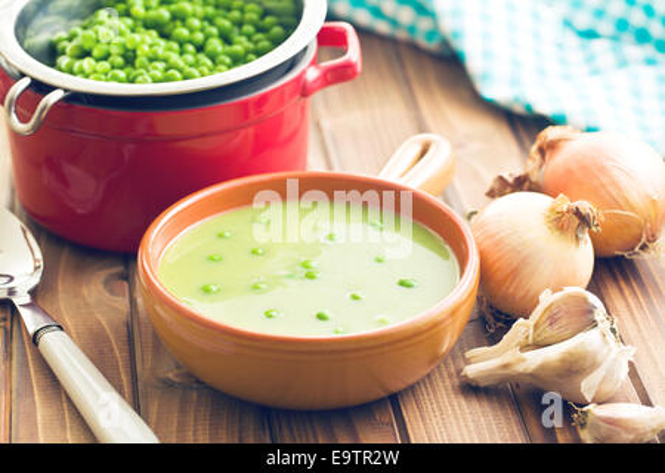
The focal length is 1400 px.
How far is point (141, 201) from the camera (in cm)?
70.8
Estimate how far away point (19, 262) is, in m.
0.704
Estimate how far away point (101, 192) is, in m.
0.706
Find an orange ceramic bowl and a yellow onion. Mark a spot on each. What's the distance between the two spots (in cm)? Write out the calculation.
Orange ceramic bowl: pixel (308, 355), depth: about 59.2 cm
Yellow onion: pixel (532, 249), depth: about 66.9 cm
Gap in the image plane: about 11.5 cm
Depth gap = 66.9 - 59.2 = 7.7 cm
Total distance = sqrt(gap in the image plane^2 + depth gap^2) = sqrt(11.5^2 + 7.7^2) = 13.8 cm
